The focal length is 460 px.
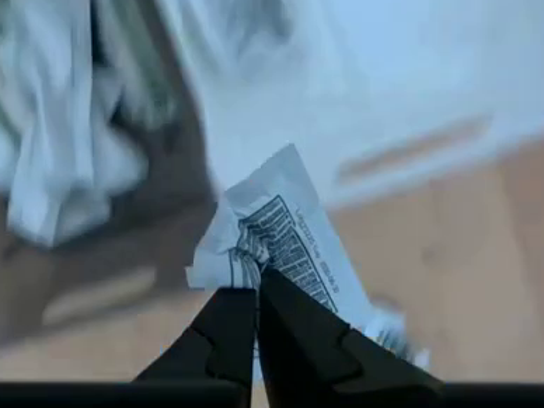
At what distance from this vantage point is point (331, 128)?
22.5 centimetres

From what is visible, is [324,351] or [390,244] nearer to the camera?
[324,351]

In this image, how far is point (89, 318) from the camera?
0.258m

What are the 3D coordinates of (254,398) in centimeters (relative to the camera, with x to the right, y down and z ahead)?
(-1.2, 12.0, 27.8)

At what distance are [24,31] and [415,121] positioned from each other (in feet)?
0.617

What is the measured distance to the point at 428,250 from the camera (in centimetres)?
25.1

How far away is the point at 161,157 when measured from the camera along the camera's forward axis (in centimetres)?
23.2

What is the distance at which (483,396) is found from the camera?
36 millimetres

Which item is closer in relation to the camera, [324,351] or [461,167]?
[324,351]

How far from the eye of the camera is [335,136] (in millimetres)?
226

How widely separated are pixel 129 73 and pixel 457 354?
23.5 centimetres

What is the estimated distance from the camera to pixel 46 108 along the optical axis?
211 millimetres

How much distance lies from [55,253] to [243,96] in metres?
0.136

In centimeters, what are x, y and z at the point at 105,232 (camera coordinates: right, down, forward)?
(-9.3, 1.6, 24.1)

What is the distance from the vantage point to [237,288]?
92mm

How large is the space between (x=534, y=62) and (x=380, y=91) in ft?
0.221

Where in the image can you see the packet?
(244, 253)

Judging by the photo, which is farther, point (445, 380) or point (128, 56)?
point (445, 380)
